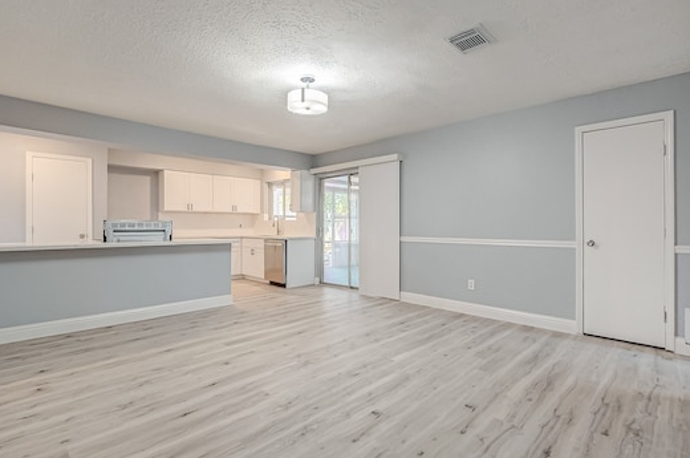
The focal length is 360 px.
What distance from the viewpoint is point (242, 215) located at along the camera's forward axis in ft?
26.6

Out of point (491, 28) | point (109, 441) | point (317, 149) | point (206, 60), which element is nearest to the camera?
point (109, 441)

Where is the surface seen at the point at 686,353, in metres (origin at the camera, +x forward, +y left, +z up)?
(2.97, -2.91, -1.06)

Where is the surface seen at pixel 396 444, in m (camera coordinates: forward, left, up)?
(1.83, -0.26, -1.09)

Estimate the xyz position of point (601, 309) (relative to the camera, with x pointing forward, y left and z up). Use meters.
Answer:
(3.44, -2.52, -0.79)

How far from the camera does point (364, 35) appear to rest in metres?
2.40

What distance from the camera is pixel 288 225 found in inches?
297

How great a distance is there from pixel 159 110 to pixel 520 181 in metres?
4.19

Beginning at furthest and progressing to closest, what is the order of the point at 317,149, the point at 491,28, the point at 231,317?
the point at 317,149
the point at 231,317
the point at 491,28

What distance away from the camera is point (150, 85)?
11.0ft

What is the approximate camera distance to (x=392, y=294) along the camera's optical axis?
5.29m

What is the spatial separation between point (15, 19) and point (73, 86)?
120cm

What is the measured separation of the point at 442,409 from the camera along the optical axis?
85.1 inches

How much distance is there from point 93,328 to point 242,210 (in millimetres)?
4095

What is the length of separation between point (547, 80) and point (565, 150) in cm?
86

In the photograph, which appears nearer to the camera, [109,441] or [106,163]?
[109,441]

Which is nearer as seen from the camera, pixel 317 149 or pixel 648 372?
pixel 648 372

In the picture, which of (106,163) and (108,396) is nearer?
(108,396)

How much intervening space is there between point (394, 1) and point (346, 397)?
95.9 inches

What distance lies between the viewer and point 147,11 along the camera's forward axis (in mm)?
2183

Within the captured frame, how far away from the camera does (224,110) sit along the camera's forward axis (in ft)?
13.4

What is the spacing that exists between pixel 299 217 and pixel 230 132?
2464 mm

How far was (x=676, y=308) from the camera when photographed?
301 cm
